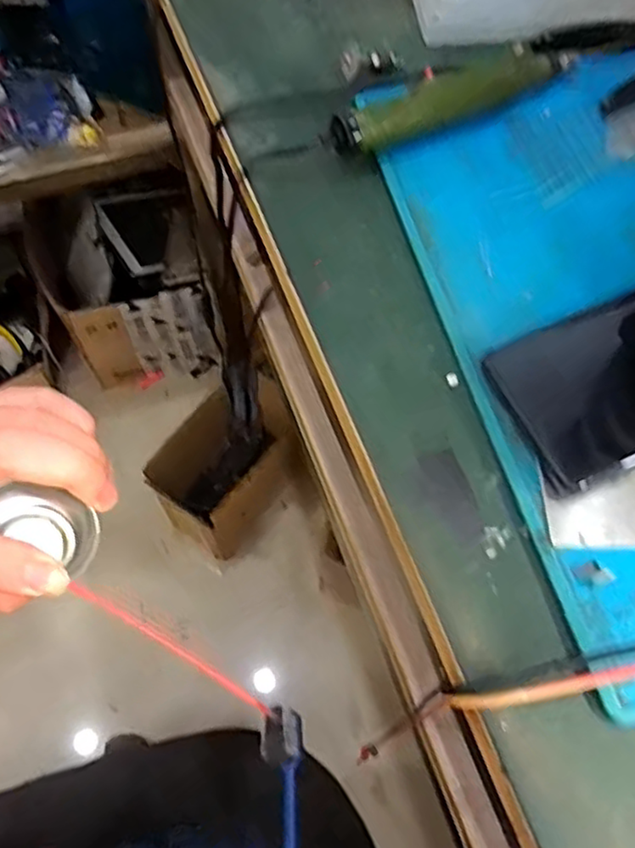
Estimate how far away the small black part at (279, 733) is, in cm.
29.7
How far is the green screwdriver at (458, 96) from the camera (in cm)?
37.1
